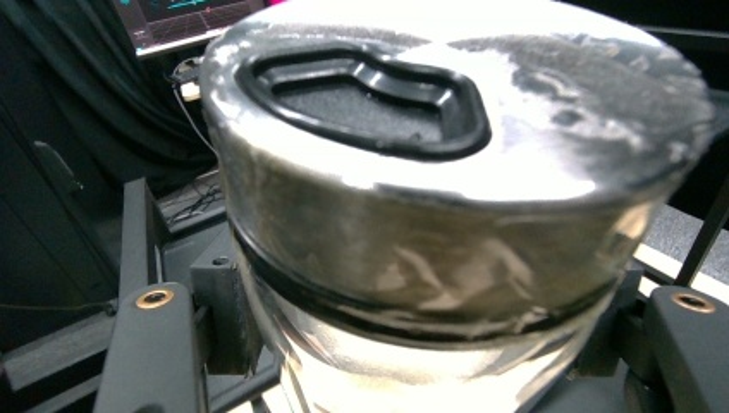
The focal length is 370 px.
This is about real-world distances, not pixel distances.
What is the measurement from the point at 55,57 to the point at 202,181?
31.79 inches

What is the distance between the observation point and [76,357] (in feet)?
4.171

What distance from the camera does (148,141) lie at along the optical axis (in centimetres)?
172.4

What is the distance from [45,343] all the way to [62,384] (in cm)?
25.2

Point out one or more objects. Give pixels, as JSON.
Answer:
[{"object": "can", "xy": [430, 198]}]

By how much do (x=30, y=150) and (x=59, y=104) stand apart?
574mm

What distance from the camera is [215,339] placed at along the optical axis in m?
0.079

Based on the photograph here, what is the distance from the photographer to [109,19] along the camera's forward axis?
1.444 m

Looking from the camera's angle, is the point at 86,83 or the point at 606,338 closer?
the point at 606,338

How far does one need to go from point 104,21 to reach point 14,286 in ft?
3.330

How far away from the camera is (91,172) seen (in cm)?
157.1

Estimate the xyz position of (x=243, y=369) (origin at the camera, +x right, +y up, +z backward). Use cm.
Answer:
(-2.7, -3.6, -8.2)

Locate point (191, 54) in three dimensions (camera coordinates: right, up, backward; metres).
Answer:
(-0.706, 0.622, -1.512)

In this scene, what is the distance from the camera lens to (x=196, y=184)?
2016 millimetres

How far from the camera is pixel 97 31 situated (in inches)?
57.21

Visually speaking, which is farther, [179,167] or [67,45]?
[179,167]

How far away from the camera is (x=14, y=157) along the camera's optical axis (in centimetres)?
104.8

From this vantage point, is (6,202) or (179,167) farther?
(179,167)
